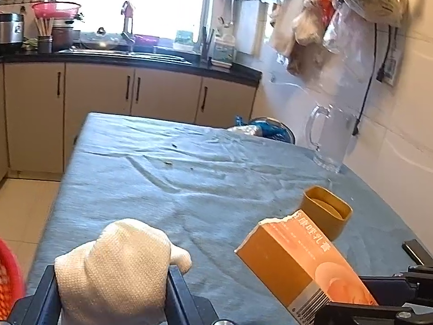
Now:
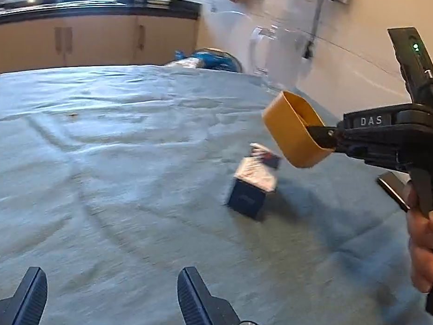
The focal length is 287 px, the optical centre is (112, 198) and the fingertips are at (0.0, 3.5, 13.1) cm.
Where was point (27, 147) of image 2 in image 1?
[134, 182]
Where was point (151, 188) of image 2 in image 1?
[236, 231]
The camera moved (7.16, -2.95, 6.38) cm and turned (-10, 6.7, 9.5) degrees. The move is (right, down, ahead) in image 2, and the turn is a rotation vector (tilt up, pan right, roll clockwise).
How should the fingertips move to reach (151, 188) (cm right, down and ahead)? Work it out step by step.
Match in image 1: (236, 231)
Lens distortion: too large to triangulate
Estimated depth ≈ 26.1 cm
Right of the camera = (x - centre x) × depth / focal length = (151 - 112) × 26.1 / 287 = 3.5 cm
Down from the camera = (y - centre y) × depth / focal length = (188 - 198) × 26.1 / 287 = -0.9 cm
Offset = (right, down, depth) - fingertips = (3.5, -0.9, 26.1) - (0.0, 3.5, 13.1) = (3.5, -4.4, 13.0) cm
Would the fingertips close on that exact spot? no
